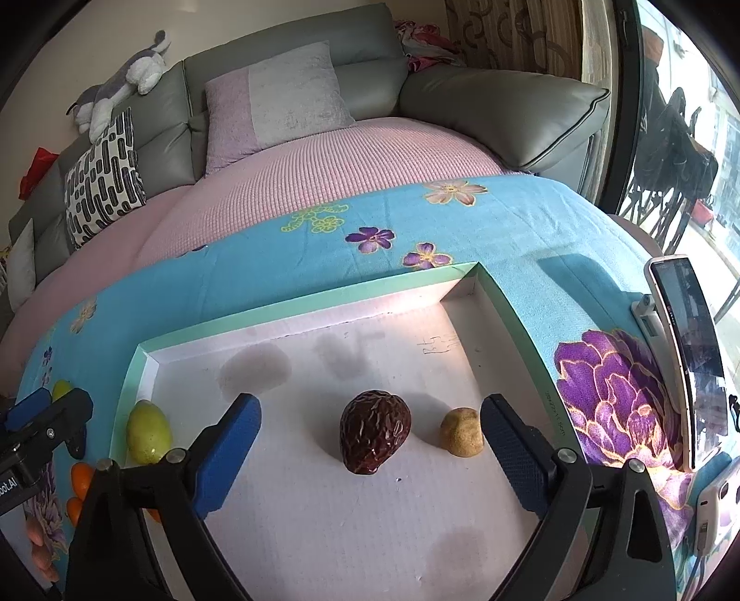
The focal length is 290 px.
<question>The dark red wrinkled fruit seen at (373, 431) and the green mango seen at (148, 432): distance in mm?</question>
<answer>About 158 mm</answer>
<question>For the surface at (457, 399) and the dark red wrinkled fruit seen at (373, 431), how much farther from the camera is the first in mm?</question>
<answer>About 31 mm</answer>
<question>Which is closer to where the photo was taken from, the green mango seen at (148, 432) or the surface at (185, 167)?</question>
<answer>The green mango seen at (148, 432)</answer>
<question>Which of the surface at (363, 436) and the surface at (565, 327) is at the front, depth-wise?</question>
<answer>The surface at (363, 436)</answer>
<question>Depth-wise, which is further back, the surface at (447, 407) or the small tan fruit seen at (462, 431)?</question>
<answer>The surface at (447, 407)</answer>
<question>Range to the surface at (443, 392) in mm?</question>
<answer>About 161 mm</answer>
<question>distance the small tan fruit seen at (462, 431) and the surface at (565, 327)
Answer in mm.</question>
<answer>About 117 mm</answer>
